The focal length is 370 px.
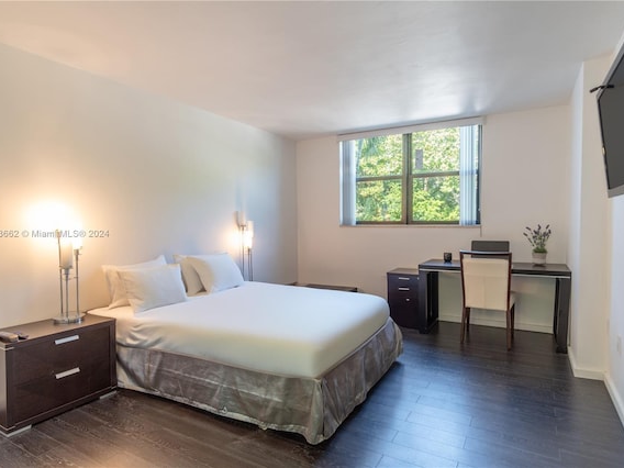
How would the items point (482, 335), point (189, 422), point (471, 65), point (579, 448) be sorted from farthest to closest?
point (482, 335)
point (471, 65)
point (189, 422)
point (579, 448)

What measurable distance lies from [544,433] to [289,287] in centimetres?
244

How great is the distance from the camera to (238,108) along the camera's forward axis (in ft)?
13.3

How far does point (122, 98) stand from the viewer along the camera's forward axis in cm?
336

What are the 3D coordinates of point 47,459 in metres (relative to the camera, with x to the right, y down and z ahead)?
(-1.45, 1.24, 2.05)

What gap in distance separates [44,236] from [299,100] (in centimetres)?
254

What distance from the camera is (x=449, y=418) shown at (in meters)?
2.40

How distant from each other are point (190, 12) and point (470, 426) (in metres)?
3.04

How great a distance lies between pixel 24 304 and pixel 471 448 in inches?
125

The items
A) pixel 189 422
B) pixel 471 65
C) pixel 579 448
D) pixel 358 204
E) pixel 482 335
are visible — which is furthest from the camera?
pixel 358 204

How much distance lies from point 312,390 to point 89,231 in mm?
2319

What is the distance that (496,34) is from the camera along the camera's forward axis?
2.44m

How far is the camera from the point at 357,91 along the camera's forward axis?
3518 millimetres

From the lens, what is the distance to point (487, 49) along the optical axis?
2.66 meters

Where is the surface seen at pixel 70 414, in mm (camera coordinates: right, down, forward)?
(-1642, 1232, 2533)

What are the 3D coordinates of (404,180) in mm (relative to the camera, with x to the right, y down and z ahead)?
(1295, -743, 5067)

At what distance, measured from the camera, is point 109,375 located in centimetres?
283

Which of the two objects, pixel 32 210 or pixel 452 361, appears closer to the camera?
pixel 32 210

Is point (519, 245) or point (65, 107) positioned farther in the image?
point (519, 245)

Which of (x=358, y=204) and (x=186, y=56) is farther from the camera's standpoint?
(x=358, y=204)

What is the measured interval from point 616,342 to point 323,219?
3.83 m

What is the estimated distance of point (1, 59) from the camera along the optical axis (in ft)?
8.49

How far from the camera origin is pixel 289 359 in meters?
2.23
